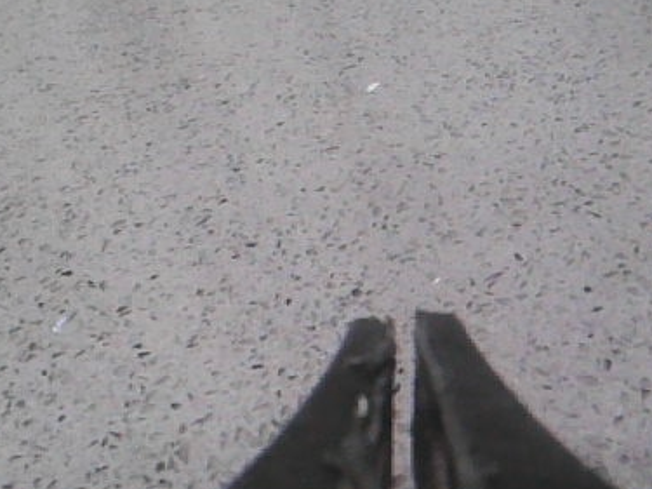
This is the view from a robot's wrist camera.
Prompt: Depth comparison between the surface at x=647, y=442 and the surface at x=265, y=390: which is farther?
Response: the surface at x=265, y=390

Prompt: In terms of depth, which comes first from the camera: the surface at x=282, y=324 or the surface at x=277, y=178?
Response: the surface at x=282, y=324

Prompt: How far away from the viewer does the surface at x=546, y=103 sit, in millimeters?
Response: approximately 245 mm

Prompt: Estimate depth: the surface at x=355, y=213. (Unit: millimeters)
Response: approximately 221 mm

